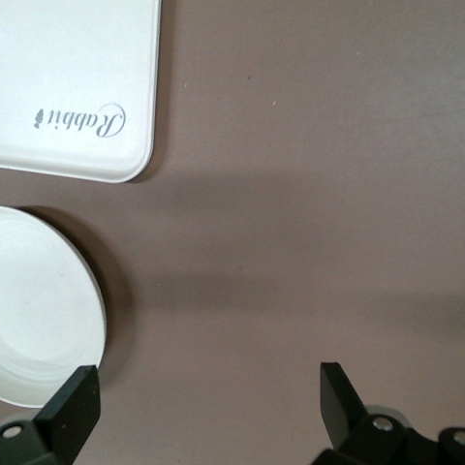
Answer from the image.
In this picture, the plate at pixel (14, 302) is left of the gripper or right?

Left.

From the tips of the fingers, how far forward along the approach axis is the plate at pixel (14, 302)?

0.201 m.

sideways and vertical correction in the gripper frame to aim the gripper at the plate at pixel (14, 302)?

Left by 0.204 m, then down by 0.031 m.

